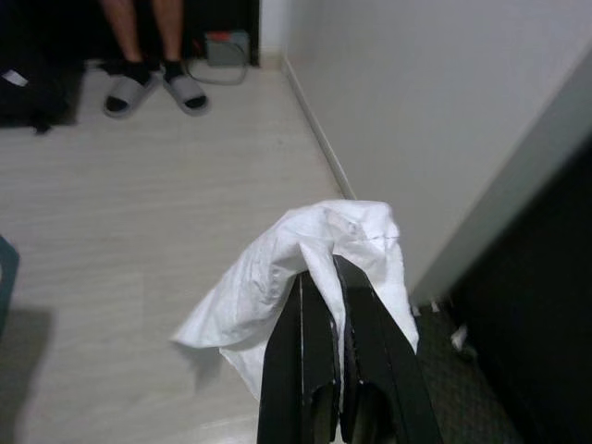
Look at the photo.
farther object (point x=519, y=112 | the crumpled white tissue @ x=320, y=264): Point x=519, y=112
camera depth of point x=44, y=291: 89.4 cm
depth of point x=507, y=219: 68.8 cm
point x=334, y=207 depth from viewpoint: 11.3 cm
closer: point x=452, y=251 or point x=390, y=245: Point x=390, y=245
